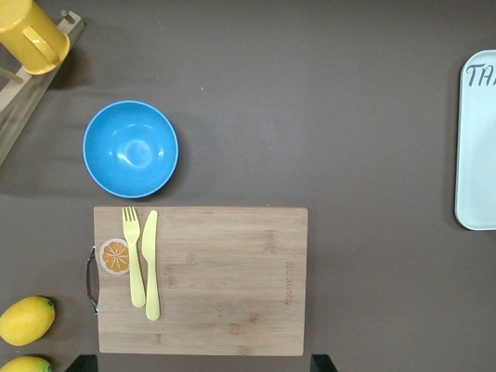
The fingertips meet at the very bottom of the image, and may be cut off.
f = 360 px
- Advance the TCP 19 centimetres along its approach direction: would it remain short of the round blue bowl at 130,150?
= yes
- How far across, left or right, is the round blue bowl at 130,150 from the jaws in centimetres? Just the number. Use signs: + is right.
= -13.7
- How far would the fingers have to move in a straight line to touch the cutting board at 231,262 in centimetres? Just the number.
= 39.2
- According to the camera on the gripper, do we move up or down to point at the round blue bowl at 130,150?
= up
